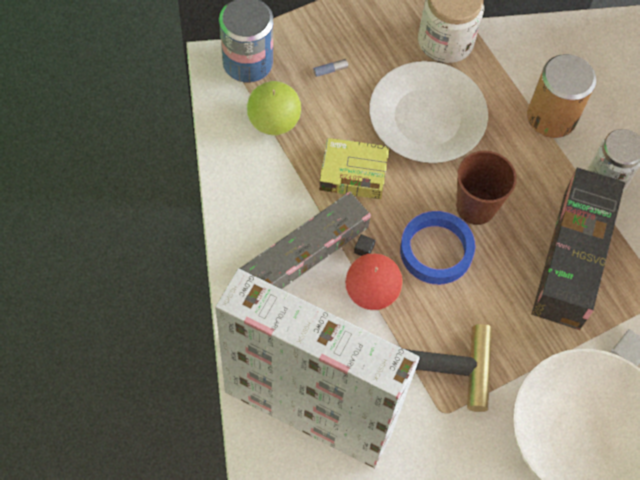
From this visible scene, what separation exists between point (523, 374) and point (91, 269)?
1.304 meters

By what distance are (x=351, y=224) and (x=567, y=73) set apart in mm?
363

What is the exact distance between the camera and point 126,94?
2699mm

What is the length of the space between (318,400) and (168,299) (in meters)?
1.250

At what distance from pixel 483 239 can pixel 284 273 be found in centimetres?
28.5

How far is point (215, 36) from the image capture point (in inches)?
78.59

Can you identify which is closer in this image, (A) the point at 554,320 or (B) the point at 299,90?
(A) the point at 554,320

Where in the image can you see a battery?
[330, 67]

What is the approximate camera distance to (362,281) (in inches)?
56.37

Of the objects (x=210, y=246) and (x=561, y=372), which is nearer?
(x=561, y=372)

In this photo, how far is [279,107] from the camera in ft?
5.043

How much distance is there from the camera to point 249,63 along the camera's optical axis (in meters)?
1.582

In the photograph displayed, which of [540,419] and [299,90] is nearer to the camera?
[540,419]

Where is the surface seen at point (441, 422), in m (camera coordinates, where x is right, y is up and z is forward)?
(0.154, -0.232, 1.424)

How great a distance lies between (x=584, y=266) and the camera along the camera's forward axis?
4.741 ft

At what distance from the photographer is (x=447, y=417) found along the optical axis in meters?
1.427

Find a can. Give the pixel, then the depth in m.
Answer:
[246, 40], 1.534 m

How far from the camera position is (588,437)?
141.9 centimetres

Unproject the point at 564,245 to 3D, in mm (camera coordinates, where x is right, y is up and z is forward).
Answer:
(318, -7, 1457)
